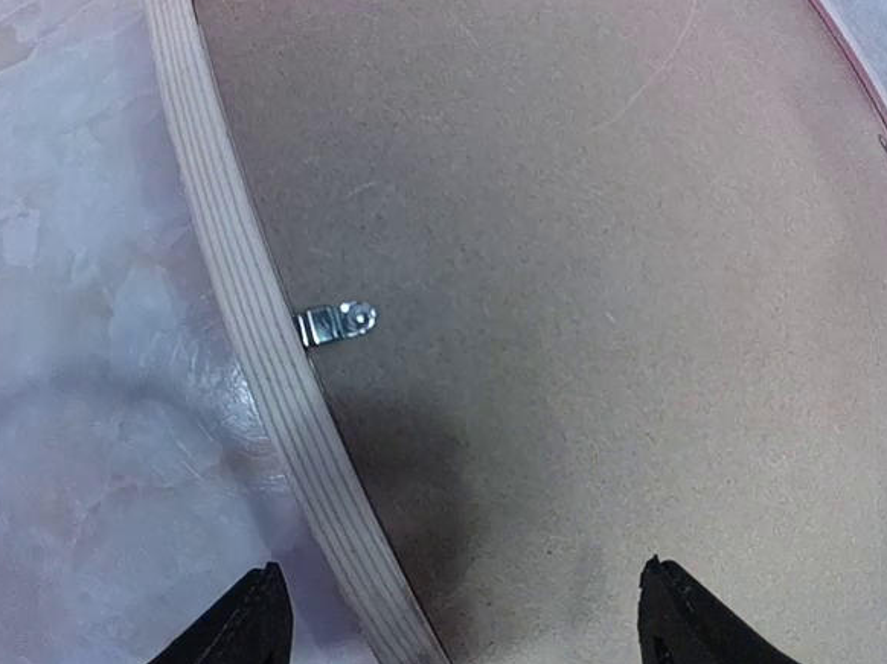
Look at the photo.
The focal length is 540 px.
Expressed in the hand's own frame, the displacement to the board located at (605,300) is 40 millimeters right, 31 millimeters up and 69 millimeters forward.
